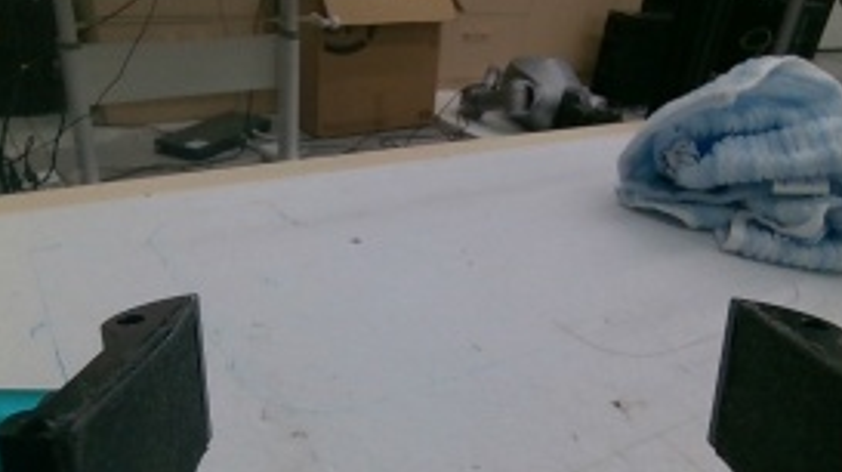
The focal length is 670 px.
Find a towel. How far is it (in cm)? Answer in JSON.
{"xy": [778, 171], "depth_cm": 34.8}
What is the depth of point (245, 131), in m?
2.266
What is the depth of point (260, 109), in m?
2.277
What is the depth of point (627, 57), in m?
2.608
